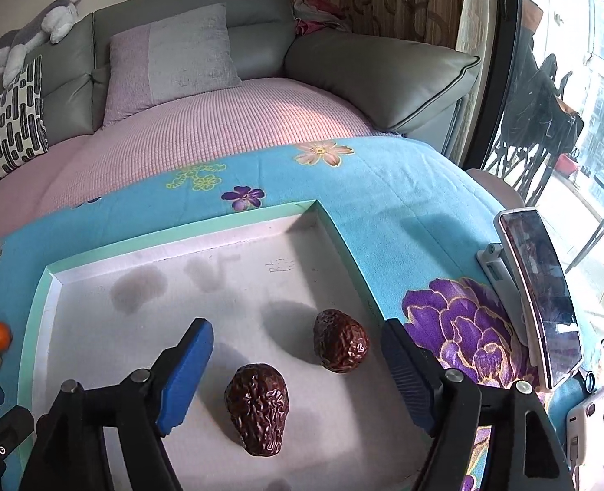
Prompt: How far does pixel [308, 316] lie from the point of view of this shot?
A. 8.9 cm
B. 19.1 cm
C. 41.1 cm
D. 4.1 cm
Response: B

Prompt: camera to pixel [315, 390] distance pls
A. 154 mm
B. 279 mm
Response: A

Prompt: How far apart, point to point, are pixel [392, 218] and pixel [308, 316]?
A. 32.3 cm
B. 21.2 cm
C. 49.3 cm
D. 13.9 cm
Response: D

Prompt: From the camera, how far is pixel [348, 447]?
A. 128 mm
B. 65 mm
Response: A

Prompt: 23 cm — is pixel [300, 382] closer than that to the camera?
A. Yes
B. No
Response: A

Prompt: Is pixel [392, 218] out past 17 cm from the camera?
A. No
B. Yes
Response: B

